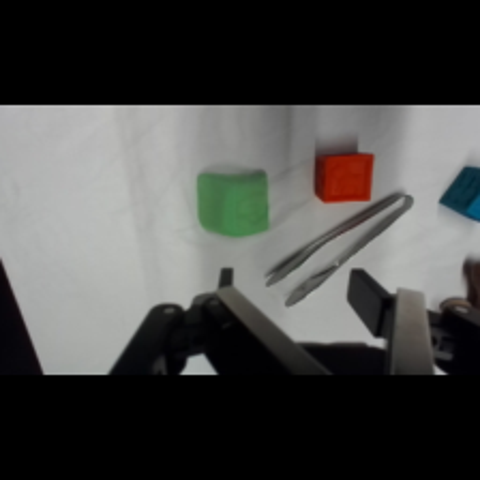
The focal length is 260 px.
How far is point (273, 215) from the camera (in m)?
0.377
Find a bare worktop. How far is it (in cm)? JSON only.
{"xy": [97, 215], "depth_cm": 38.9}
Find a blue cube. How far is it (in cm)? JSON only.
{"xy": [466, 193], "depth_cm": 32.9}
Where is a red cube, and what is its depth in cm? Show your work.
Location: (343, 176)
Endpoints: (345, 155), (345, 202)
Size in pixels = 202 - 155 = 47 px
True size ≈ 5.5 cm
Depth = focal length * true size / size in pixels = 260 * 5.5 / 47 = 30.4 cm
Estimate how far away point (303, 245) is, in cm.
39.1
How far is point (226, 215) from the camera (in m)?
0.335
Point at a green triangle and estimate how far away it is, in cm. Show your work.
Location: (232, 202)
Endpoints: (198, 203), (266, 203)
Size in pixels = 266 - 198 = 68 px
True size ≈ 9.4 cm
Depth = focal length * true size / size in pixels = 260 * 9.4 / 68 = 35.9 cm
